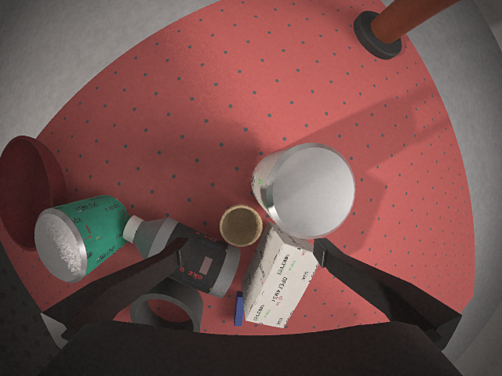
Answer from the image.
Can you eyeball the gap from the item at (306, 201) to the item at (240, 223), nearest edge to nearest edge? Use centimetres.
~0.8 cm
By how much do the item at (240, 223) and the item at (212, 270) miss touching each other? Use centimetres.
~0.5 cm
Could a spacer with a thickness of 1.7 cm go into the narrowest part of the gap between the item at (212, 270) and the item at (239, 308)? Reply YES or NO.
YES
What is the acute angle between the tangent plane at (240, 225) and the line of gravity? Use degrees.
~90°
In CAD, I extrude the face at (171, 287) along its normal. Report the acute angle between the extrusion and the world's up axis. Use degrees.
~90°
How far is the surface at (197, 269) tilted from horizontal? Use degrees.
~10°
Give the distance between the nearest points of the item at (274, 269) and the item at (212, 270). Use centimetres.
~2.4 cm
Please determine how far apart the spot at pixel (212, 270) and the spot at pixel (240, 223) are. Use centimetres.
~7.2 cm
